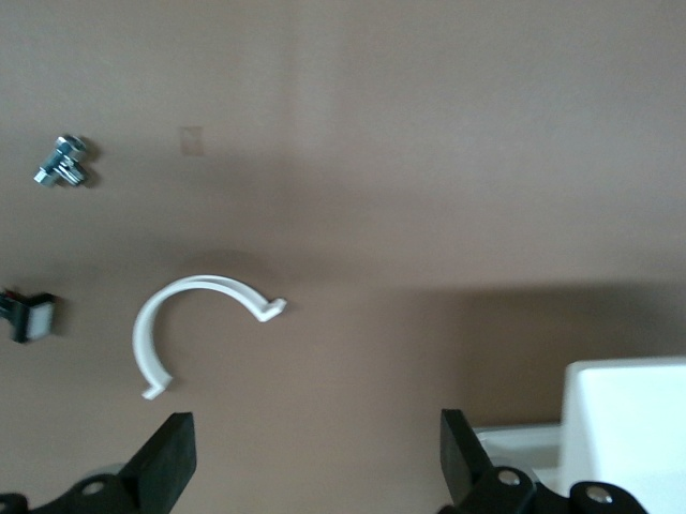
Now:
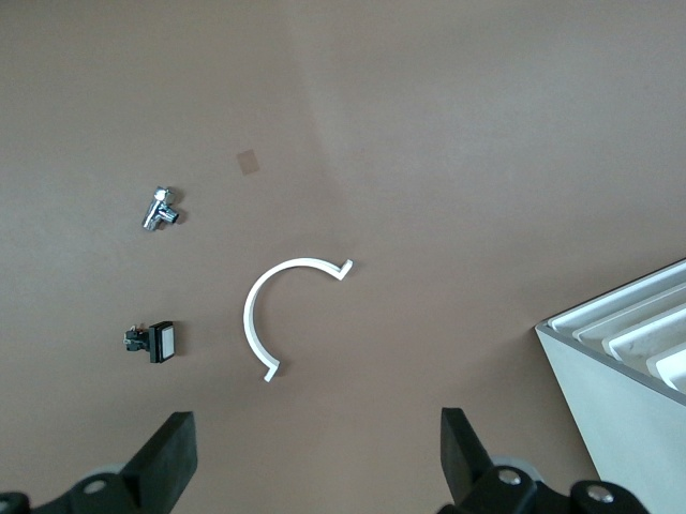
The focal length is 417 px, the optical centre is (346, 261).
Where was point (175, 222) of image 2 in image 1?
[81, 185]
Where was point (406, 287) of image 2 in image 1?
[337, 349]
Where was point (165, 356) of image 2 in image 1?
[32, 336]
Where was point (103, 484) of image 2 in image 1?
on the gripper
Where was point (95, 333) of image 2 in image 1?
out of view
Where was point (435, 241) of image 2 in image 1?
[388, 312]
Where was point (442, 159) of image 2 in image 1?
[432, 222]
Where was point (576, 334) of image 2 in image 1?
hidden
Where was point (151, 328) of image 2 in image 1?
[21, 302]
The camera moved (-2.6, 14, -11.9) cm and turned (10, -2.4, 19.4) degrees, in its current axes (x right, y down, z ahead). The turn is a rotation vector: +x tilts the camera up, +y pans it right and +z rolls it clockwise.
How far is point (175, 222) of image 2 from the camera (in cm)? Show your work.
Match in image 1: (81, 185)
Lens distortion: small
Corrected for the turn = (81, 185) rotated by (-10, 2.4, -19.4) degrees = (106, 345)
Shift in y = 345 - 222 = 123 px
Pixels from centre = 345 - 261 = 84 px
Depth = (focal length × move down - pixels from centre × move ahead) / shift = (417 × 14 - 84 × (-11.9)) / 123 = (5838 - (-999.6)) / 123 = 6837.6 / 123 = 55.6 cm
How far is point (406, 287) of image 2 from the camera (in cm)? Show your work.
Match in image 1: (337, 349)
Lens distortion: small
Corrected for the turn = (337, 349) rotated by (-10, 2.4, -19.4) degrees = (398, 422)
Shift in y = 422 - 287 = 135 px
Pixels from centre = 422 - 261 = 161 px
Depth = (focal length × move down - pixels from centre × move ahead) / shift = (417 × 14 - 161 × (-11.9)) / 135 = (5838 - (-1915.9)) / 135 = 7753.9 / 135 = 57.4 cm
